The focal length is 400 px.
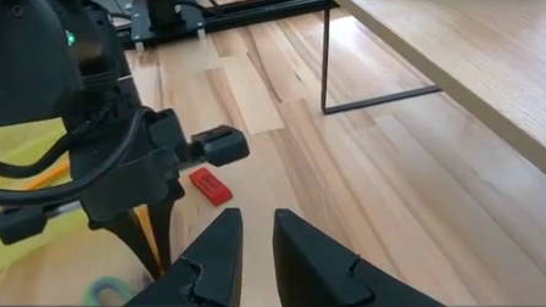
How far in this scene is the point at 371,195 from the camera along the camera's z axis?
1.206ft

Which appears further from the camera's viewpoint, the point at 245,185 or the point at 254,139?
the point at 254,139

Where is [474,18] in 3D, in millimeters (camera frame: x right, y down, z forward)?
(136, -92, 286)

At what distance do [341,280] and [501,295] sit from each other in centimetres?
27.6

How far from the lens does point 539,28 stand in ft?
0.882

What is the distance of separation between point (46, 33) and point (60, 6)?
4.2 centimetres

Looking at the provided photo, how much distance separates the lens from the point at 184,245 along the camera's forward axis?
1.090 ft

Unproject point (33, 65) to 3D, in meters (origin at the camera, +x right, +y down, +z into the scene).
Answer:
(-0.108, -0.040, 0.165)

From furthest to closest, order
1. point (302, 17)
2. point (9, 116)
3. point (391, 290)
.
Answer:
point (302, 17) > point (9, 116) > point (391, 290)

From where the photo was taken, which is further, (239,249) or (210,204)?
(210,204)

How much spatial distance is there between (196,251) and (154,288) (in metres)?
0.015

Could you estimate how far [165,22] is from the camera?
2.121 ft

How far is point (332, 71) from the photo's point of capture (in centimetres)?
54.2

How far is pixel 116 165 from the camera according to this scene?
0.192 m

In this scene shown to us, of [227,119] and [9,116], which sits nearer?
[9,116]

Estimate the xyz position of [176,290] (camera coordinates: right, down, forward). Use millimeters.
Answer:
(-15, 22, 61)

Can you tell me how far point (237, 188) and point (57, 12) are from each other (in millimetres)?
231

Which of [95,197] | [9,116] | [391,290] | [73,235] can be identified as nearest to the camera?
[391,290]

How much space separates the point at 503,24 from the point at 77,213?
1.200 ft

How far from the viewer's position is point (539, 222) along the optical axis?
0.338m

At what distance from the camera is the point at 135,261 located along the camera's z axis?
1.055 feet

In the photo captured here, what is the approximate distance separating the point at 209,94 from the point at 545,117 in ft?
1.272

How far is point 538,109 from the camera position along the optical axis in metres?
0.207
